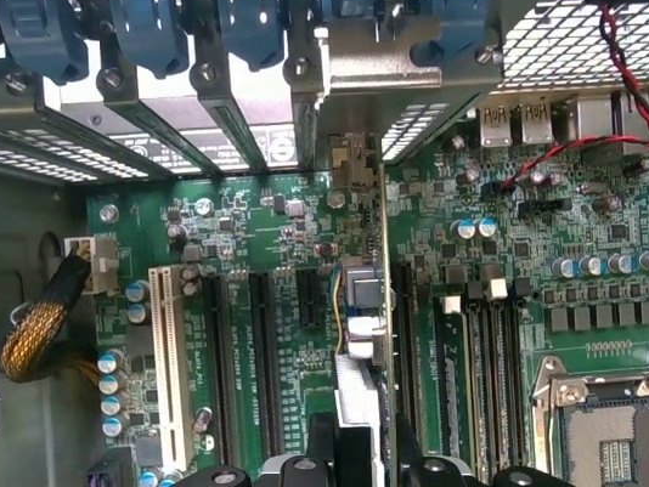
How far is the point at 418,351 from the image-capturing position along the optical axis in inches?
8.45

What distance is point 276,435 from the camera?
21.3cm

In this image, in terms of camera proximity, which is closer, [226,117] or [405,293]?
[226,117]

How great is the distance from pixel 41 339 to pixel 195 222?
8.4 centimetres

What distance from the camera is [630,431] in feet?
0.710

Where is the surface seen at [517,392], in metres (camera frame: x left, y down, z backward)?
(-0.087, 0.068, -0.215)

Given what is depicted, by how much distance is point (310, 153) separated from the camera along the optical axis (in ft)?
0.580

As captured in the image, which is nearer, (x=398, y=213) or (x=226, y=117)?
(x=226, y=117)

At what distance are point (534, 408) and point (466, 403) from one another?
0.103 feet

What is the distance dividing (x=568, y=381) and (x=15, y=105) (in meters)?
0.228

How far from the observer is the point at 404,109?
0.407ft

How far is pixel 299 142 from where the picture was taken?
158mm

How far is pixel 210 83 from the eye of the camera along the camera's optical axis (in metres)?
0.104

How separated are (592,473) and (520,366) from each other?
60 millimetres

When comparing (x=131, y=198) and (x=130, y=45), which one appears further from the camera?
(x=131, y=198)

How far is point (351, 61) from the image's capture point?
10.4 centimetres

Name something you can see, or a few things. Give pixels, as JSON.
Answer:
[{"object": "gpu", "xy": [357, 305]}]

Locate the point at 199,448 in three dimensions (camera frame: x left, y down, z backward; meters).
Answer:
(0.056, 0.092, -0.211)
